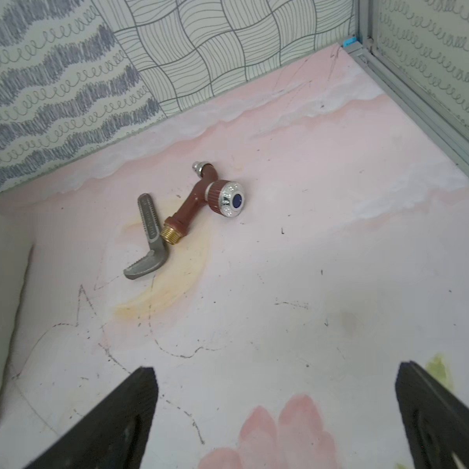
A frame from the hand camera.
[request] Determine whether the brown tap is positioned to the right of the gripper in the frame. Return JSON.
[reply] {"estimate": false}
[request] how far to the brass threaded fitting from the fingertips
Report lengths in centimetres. Return JSON.
[reply] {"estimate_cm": 23.9}
[request] Looking down the gripper's axis, how far ahead of the tips is the brown tap? Report lengths in centimetres. Return JSON.
[reply] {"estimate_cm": 21.1}
